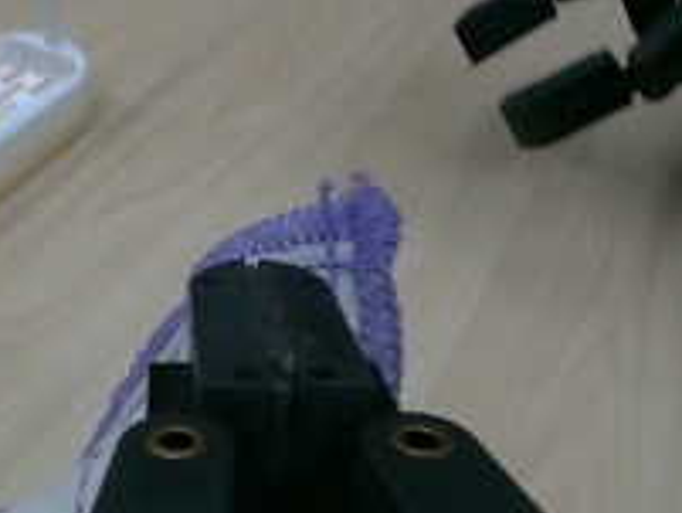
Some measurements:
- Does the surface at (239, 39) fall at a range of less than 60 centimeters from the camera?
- yes
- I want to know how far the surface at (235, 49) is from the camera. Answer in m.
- Its depth is about 0.405 meters.
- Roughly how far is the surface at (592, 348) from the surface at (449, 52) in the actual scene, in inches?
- Best guess: 8.0 inches.
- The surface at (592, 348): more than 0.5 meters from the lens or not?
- no
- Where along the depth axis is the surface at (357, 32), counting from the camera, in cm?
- Close to 43.2 centimeters.
